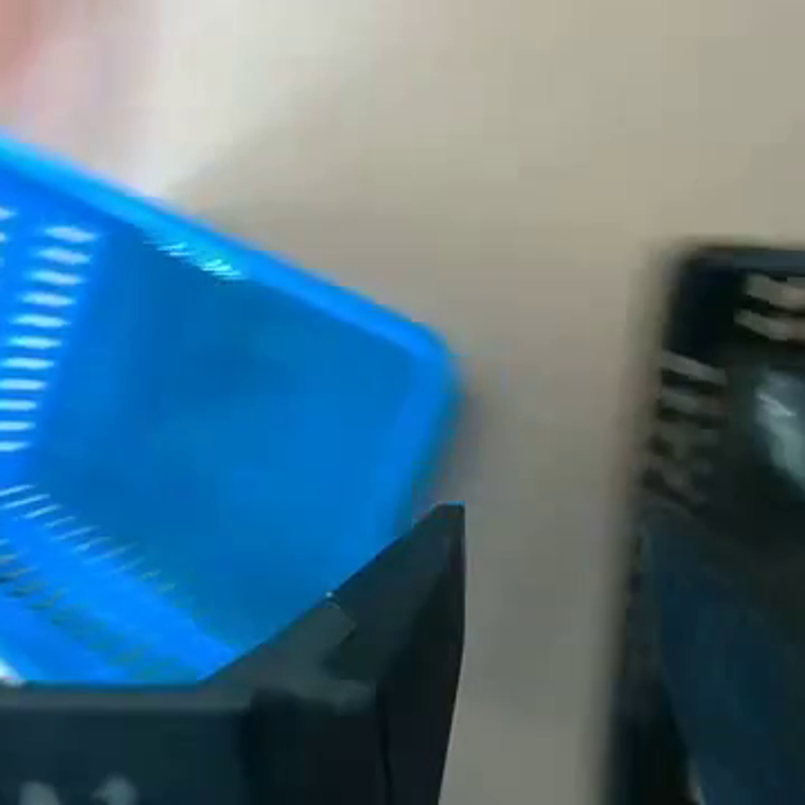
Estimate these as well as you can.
Input: Is the blue basket @ (126, 425) closer to the image's left edge than to its right edge?
Output: yes
Input: With the gripper at the image centre, which of its sides is more likely to bump the blue basket @ (126, 425), right or left?
Output: left
